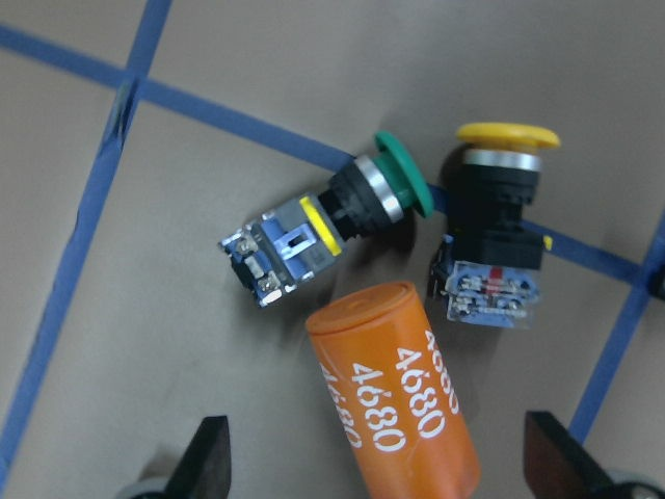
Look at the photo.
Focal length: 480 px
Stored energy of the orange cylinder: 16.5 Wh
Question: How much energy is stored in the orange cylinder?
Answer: The orange cylinder stores 16.5 Wh of energy.

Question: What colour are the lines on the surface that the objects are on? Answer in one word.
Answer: Blue

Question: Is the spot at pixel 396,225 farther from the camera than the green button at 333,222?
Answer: Yes

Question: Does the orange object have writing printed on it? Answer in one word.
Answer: Yes

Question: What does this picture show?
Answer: An orange cylinder with white numbers on it lies near two push-button switches, one with a green cap and one with a yellow cap, on a grey surface marked with lines.

